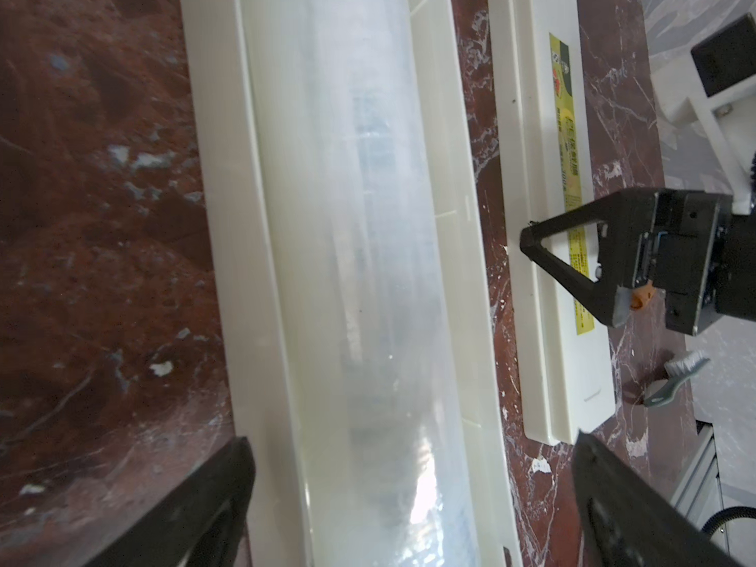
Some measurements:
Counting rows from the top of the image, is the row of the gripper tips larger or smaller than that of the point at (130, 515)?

smaller

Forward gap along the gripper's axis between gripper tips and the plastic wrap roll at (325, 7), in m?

0.089 m

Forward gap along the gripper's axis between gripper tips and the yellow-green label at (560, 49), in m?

0.249 m

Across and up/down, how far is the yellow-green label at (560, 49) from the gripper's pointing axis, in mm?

right: 119 mm; up: 103 mm

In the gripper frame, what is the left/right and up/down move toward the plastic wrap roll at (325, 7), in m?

left: 0.031 m; up: 0.108 m

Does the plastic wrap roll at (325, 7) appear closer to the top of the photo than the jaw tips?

yes

